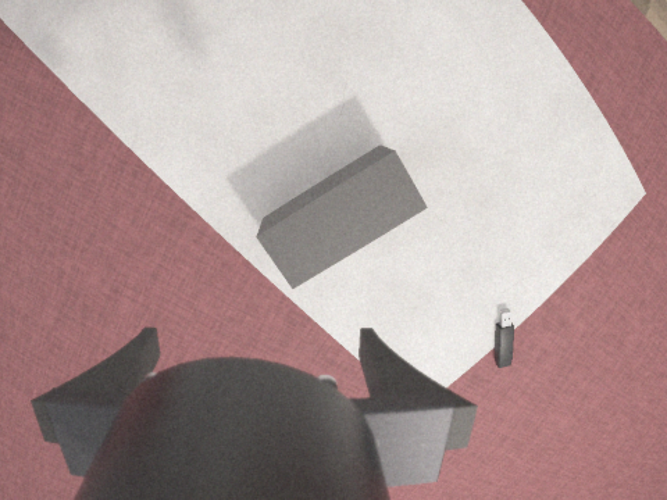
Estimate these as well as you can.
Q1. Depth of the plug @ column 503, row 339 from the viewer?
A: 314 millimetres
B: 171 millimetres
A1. A

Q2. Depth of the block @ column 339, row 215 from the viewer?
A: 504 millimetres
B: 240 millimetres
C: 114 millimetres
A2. B

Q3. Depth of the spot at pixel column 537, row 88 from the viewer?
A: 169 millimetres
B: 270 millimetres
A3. B

